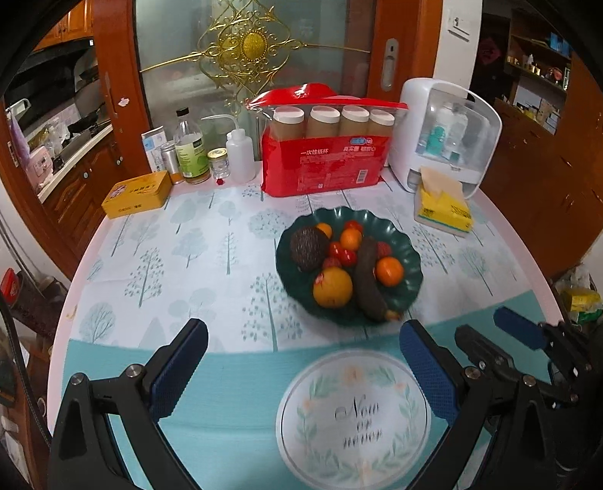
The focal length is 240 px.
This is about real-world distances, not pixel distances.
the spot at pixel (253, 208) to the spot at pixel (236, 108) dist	310 millimetres
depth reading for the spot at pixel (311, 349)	291 millimetres
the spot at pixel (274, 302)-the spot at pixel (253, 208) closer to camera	The spot at pixel (274, 302)
